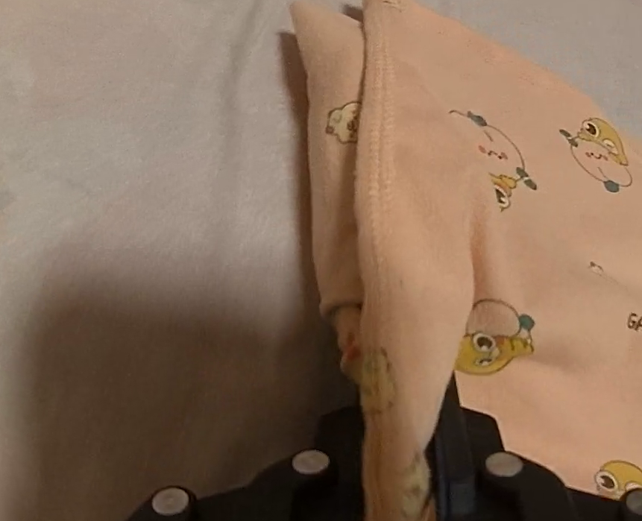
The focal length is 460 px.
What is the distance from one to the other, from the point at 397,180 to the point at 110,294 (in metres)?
0.085

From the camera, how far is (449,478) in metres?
0.072

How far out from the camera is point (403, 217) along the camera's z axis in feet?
0.375

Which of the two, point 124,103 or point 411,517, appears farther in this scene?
point 124,103

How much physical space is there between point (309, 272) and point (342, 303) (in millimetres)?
26

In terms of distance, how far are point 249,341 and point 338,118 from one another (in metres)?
0.068

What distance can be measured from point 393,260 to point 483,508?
0.190 feet

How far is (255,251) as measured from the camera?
0.136 meters

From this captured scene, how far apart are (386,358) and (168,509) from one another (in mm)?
52

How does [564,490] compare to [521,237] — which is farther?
[521,237]

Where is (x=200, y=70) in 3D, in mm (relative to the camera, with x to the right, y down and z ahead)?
(-47, -69, 157)

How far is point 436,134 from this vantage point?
134 millimetres

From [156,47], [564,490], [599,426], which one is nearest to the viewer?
[564,490]

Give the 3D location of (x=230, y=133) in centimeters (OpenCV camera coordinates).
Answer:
(-3.2, -4.2, 15.0)

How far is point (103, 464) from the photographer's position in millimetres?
101

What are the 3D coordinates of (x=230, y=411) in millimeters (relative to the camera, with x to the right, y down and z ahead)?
(-25, 39, 116)

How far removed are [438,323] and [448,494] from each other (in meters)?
0.037

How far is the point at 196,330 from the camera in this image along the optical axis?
122 mm

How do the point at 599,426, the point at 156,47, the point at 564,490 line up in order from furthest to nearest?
1. the point at 156,47
2. the point at 599,426
3. the point at 564,490

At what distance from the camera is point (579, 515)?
0.059 metres

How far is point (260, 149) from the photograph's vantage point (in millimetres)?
150

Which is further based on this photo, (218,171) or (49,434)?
(218,171)

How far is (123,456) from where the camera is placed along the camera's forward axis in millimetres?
103
